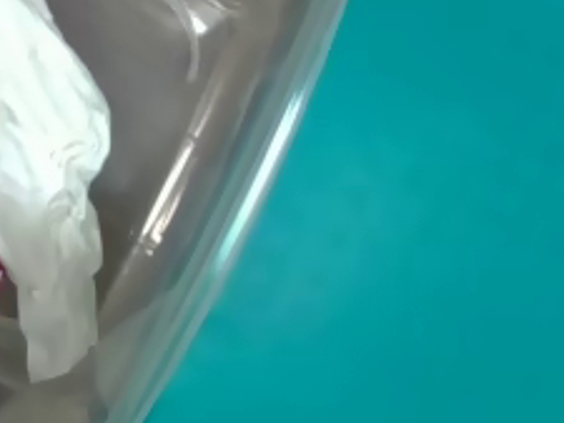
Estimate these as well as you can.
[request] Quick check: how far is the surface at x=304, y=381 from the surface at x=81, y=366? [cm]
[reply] 9.4 cm.
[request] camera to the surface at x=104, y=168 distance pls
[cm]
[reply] 31.9 cm.
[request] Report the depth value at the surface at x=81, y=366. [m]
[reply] 0.313 m.
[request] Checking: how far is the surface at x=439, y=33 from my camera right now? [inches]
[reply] 13.9 in.
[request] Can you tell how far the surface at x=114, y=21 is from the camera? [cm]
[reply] 31.7 cm.
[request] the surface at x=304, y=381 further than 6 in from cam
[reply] Yes.
